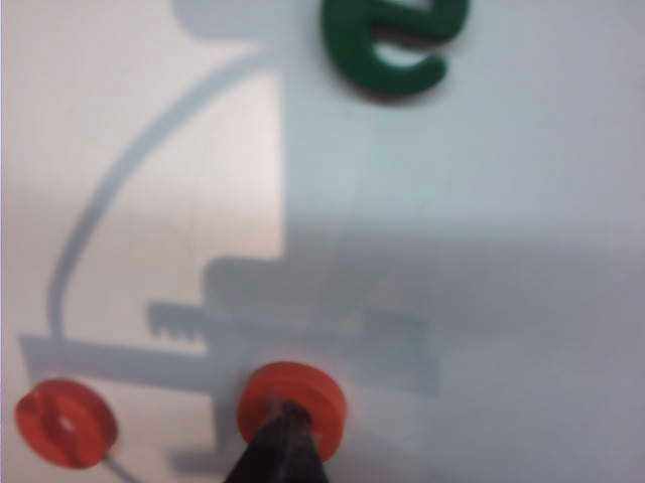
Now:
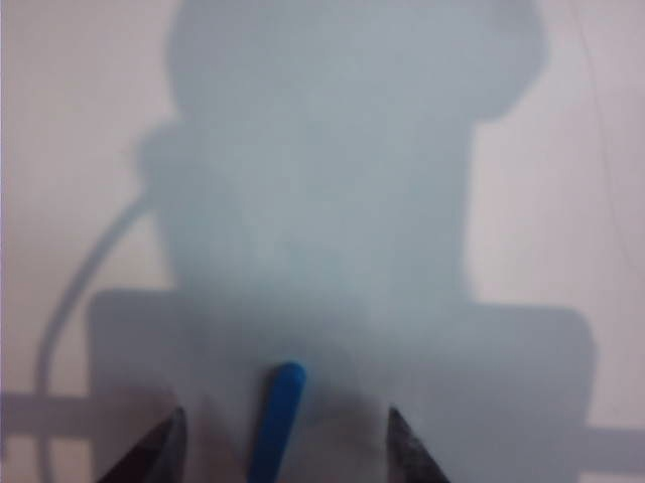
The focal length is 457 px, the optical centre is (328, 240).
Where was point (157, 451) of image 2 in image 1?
on the gripper
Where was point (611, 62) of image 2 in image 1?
out of view
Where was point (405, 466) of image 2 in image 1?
on the gripper
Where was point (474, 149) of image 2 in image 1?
out of view
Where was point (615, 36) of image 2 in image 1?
out of view
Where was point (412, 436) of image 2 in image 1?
on the gripper
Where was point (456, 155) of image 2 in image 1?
out of view
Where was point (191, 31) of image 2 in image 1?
out of view
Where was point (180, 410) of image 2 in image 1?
on the gripper
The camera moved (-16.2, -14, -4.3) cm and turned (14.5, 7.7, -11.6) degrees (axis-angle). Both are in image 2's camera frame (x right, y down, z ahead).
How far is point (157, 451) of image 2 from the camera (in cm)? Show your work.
Same point in image 1: it moves with the camera, so can't triangulate
Depth ≈ 8.0 cm
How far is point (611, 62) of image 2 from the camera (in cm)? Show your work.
Same point in image 1: out of view, so can't triangulate
Depth ≈ 9.6 cm
